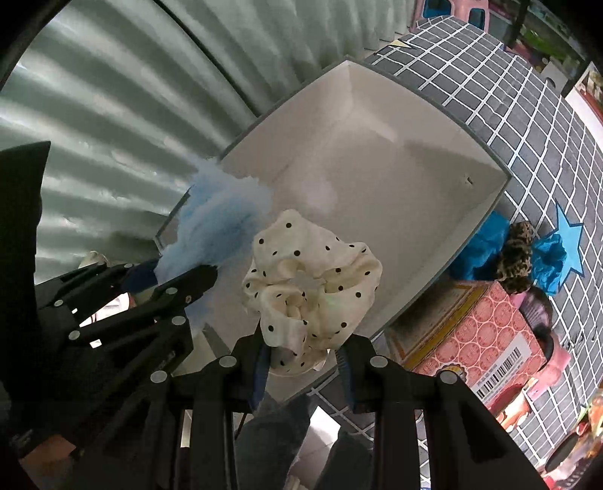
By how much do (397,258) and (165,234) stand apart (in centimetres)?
24.6

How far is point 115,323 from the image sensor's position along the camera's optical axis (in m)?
0.077

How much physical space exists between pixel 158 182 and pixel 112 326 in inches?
34.16

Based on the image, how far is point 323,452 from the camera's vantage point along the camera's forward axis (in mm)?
756

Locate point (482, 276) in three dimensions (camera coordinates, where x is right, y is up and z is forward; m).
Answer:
(0.178, -0.019, 0.181)

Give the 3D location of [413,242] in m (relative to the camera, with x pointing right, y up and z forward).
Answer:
(0.120, 0.017, 0.235)

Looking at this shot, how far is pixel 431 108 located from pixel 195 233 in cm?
22.1

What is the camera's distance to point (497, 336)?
0.086 m

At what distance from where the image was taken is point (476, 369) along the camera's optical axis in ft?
0.286

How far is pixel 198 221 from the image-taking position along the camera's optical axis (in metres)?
0.133

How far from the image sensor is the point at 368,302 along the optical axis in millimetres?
96

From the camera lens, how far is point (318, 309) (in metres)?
0.093

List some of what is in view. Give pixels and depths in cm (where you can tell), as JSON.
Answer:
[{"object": "gray grid cloth", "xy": [528, 112]}, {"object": "pink patterned carton", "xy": [478, 332], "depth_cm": 9.0}, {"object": "leopard-print scrunchie", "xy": [516, 256]}, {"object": "cream polka-dot scrunchie", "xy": [313, 279]}]

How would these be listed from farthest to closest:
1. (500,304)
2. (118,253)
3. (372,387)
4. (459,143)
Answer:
(118,253), (459,143), (500,304), (372,387)

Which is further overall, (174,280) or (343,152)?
(343,152)

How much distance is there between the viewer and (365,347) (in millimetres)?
89

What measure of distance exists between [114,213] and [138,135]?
31.3 centimetres

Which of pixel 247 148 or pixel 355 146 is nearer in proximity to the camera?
pixel 247 148
